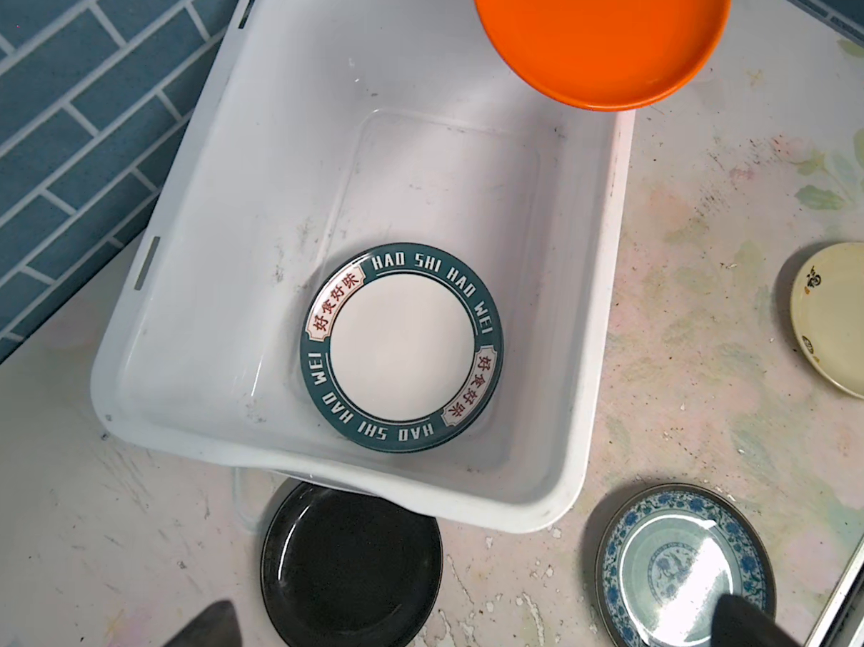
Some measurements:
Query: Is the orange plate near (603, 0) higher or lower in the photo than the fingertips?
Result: higher
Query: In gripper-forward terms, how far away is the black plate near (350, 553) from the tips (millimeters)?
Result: 229mm
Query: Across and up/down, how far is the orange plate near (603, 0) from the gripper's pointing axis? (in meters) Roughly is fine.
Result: right by 0.08m, then up by 0.13m
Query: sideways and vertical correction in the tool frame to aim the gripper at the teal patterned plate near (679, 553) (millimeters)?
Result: right by 183mm, then down by 253mm
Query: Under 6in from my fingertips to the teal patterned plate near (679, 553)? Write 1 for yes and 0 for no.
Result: 0
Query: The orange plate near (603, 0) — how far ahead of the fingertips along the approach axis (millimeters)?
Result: 275mm
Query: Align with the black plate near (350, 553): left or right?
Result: left
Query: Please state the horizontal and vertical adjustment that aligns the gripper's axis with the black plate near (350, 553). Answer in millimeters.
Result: left by 99mm, then down by 243mm
